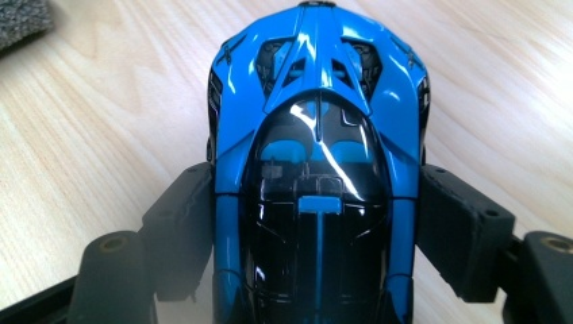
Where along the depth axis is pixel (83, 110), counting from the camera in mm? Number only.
143
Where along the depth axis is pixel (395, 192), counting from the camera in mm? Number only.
77
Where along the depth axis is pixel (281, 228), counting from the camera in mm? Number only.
74
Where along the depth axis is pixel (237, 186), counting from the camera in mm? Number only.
79
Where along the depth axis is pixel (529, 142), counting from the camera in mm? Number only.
144
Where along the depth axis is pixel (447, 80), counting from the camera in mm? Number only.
152
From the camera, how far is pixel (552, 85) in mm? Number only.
153
